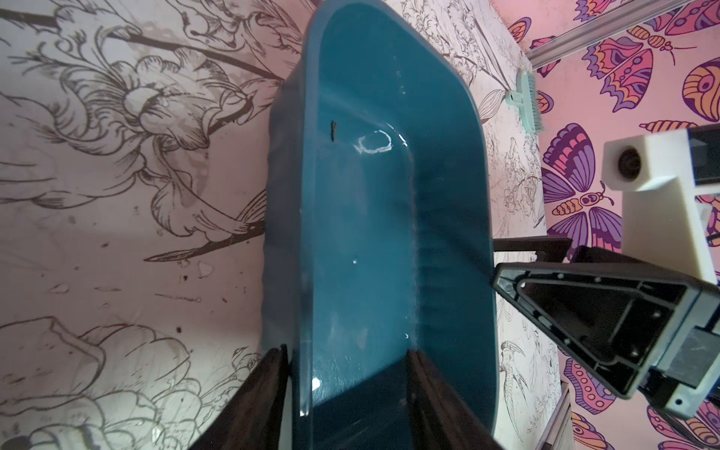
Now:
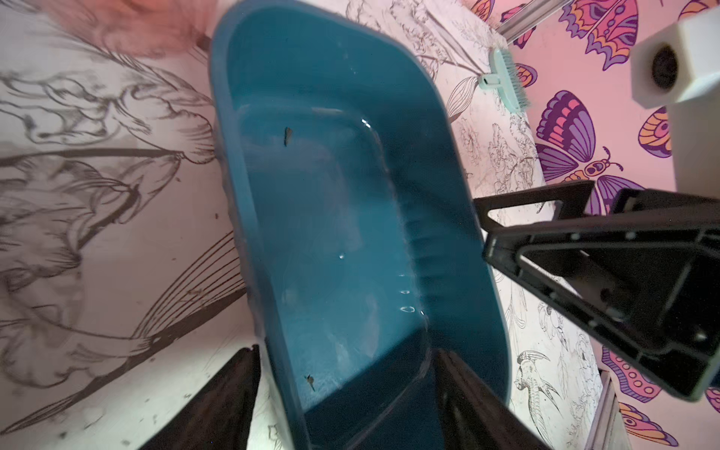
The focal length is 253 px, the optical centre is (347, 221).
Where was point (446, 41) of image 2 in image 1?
[485, 51]
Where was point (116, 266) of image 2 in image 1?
[231, 157]
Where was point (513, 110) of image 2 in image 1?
[529, 130]
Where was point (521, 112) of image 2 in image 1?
[534, 134]
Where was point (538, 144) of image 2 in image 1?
[543, 168]
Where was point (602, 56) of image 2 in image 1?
[614, 99]
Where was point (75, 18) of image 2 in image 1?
out of view
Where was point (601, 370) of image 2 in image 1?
[562, 381]
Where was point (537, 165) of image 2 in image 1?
[539, 186]
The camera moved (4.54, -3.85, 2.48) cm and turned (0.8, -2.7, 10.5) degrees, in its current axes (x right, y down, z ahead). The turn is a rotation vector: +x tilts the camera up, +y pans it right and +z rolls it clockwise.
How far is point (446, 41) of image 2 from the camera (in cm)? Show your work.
Same point in image 1: (485, 51)
Lens distortion: small, but non-square pixels can throw off triangulation
Depth by eye ≈ 37.6 cm
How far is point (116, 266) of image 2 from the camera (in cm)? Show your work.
Same point in image 1: (231, 157)
Lens distortion: small
Without the rotation = (231, 157) rotated by (-0.8, 2.7, -10.5) degrees = (236, 183)
Parallax in x = 236 - 116 = 120 px
Pixels from centre = 236 - 347 = -111 px
Depth = (focal length · move right - pixels from centre · move ahead) / parallax = (253 · 4.54 - (-111) · 2.48) / 120 = (1148.62 - (-275.28)) / 120 = 1423.9 / 120 = 11.9 cm
